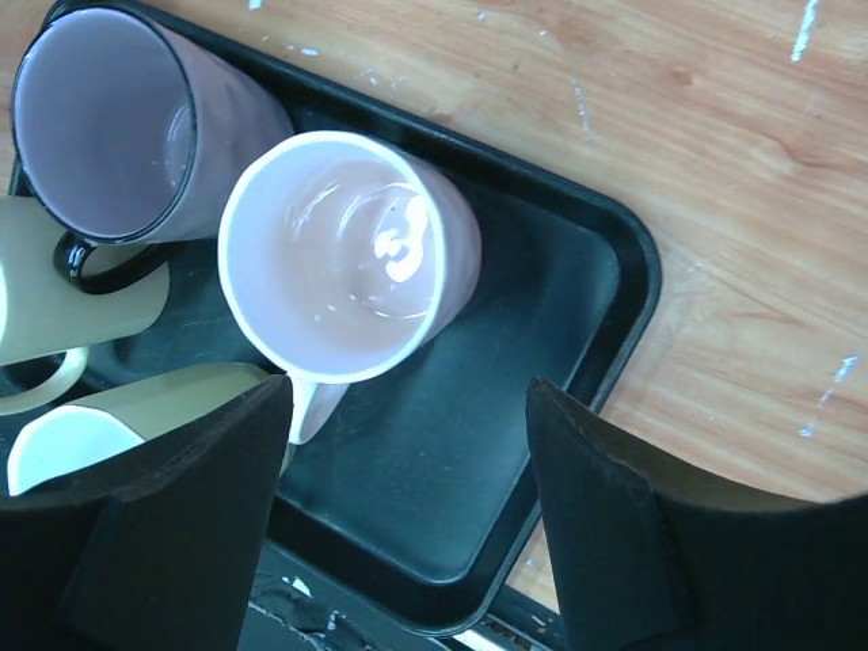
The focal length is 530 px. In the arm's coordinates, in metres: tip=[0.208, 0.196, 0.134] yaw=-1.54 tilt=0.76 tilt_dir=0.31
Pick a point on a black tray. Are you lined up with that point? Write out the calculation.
Black tray: at (597, 271)
Going straight down, the gripper lands at: (478, 329)
Error right in the image ≈ 0.056 m
Error up in the image ≈ 0.029 m
Image right, in the arm's axes = (cos(yaw), sin(yaw)) = (cos(-1.54), sin(-1.54)) = (0.031, -1.000)
Image up, in the arm's axes = (-sin(yaw), cos(yaw)) = (1.000, 0.031)
Move = error right × image right + error up × image up = 0.056 × (0.031, -1.000) + 0.029 × (1.000, 0.031) = (0.031, -0.055) m
Target = tip + move = (0.208, 0.196) + (0.031, -0.055) = (0.239, 0.141) m
Distance to move = √(0.031² + (-0.055)²) = 0.063 m
Lined up (within 0.02 m)? 0.063 ≥ 0.02, so no
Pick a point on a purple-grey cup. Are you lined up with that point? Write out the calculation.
Purple-grey cup: at (109, 122)
Going straight down, the gripper lands at: (478, 329)
Error right in the image ≈ -0.163 m
Error up in the image ≈ 0.097 m
Image right, in the arm's axes = (cos(yaw), sin(yaw)) = (cos(-1.54), sin(-1.54)) = (0.031, -1.000)
Image up, in the arm's axes = (-sin(yaw), cos(yaw)) = (1.000, 0.031)
Move = error right × image right + error up × image up = -0.163 × (0.031, -1.000) + 0.097 × (1.000, 0.031) = (0.092, 0.166) m
Target = tip + move = (0.208, 0.196) + (0.092, 0.166) = (0.300, 0.362) m
Distance to move = √(0.092² + 0.166²) = 0.190 m
Lined up (within 0.02 m)? 0.190 ≥ 0.02, so no
